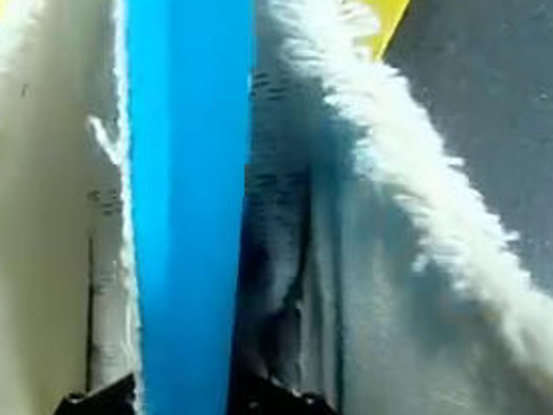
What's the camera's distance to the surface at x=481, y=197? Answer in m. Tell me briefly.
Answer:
I'd say 0.095 meters.
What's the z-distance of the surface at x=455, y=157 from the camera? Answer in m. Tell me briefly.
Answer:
0.096 meters, roughly.
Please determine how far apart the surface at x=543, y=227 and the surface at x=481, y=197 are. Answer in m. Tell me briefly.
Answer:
About 0.020 meters, straight-line.
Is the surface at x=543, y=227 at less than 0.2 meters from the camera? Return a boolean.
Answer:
true
